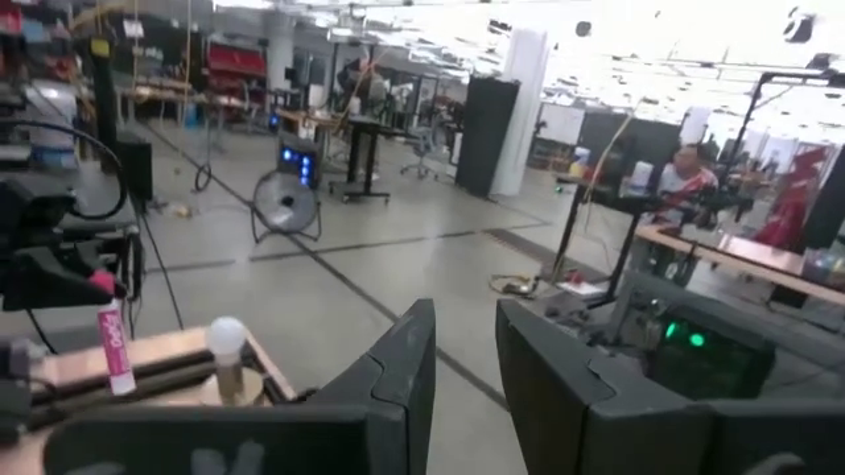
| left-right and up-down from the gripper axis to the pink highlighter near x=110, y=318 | left 31.4 centimetres, down 16.0 centimetres |
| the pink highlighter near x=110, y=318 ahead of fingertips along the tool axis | 26.0 centimetres |
